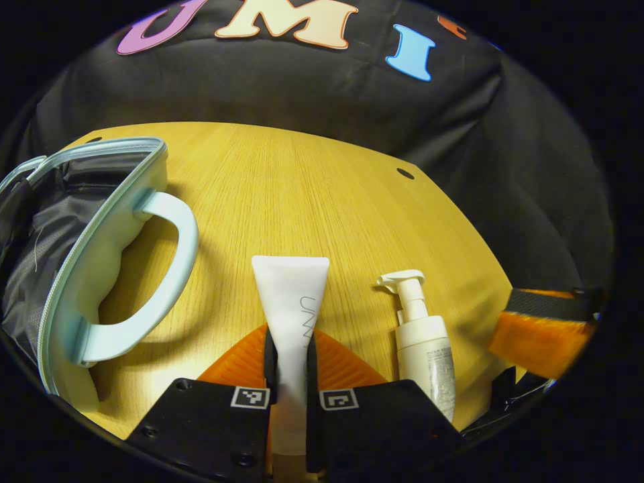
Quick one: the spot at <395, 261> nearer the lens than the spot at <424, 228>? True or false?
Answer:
true
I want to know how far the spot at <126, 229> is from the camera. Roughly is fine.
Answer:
about 12 centimetres
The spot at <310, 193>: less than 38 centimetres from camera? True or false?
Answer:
true
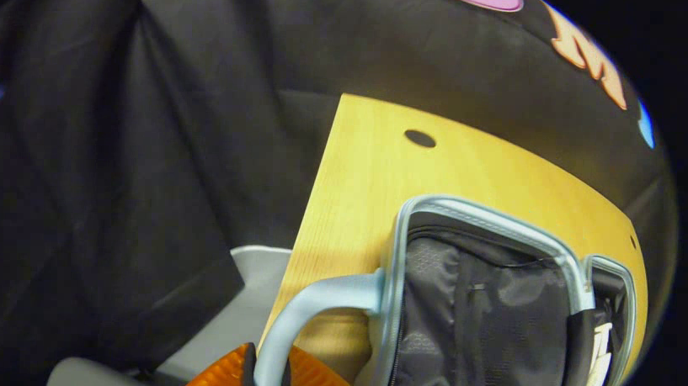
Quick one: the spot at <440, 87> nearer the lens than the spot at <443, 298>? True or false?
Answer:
false
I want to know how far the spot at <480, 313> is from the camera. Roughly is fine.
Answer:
about 19 centimetres
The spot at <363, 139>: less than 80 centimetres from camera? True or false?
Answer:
true
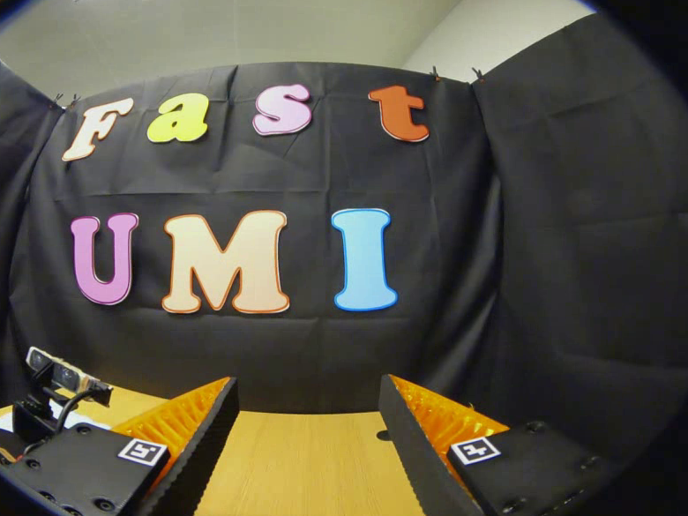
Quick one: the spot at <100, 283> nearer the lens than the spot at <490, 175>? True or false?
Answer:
true
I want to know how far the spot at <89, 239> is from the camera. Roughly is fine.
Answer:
about 64 centimetres
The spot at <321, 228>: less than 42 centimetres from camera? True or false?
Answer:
false
